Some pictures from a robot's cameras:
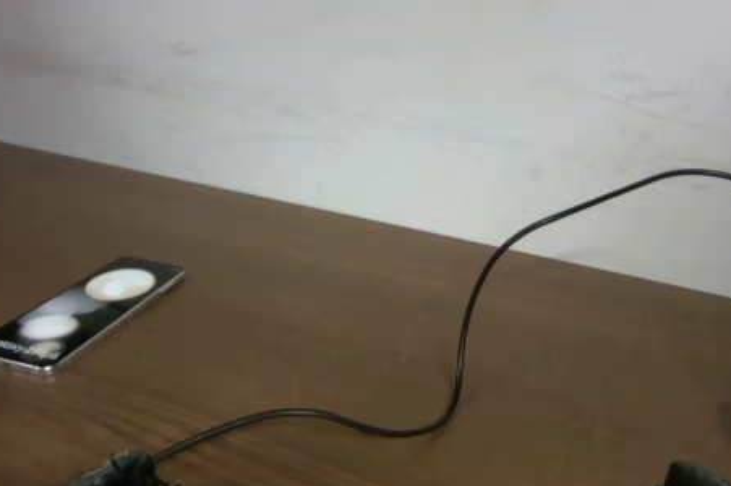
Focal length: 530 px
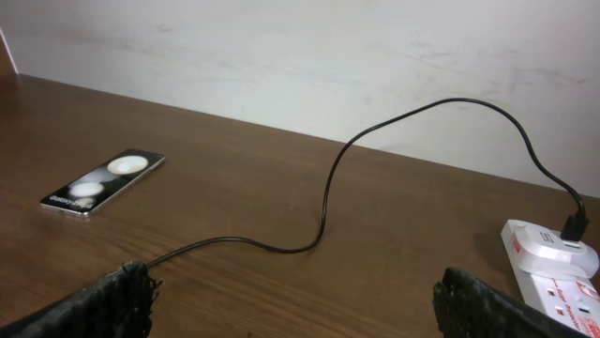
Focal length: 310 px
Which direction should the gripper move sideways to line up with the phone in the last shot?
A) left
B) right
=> A
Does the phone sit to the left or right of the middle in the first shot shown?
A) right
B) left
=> B
